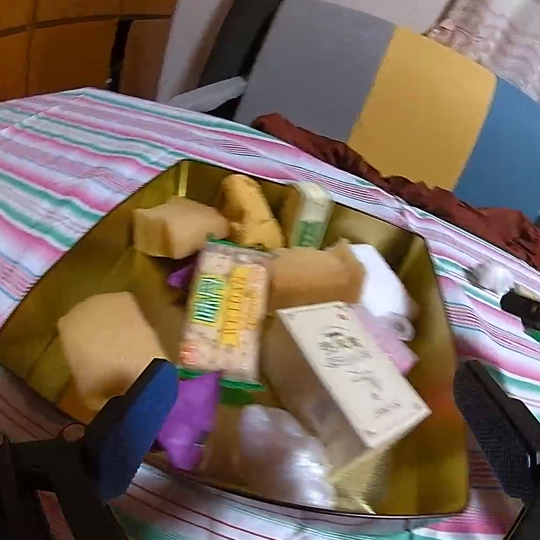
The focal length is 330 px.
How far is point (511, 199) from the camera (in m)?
1.007
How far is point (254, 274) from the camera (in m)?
0.228
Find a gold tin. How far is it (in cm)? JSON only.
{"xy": [64, 297], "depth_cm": 17.9}
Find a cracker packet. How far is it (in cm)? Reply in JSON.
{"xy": [224, 312], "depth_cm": 20.6}
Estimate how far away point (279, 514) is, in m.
0.146
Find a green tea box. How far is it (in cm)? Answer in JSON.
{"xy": [310, 215], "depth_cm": 28.8}
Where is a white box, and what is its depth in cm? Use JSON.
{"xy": [353, 365], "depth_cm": 17.8}
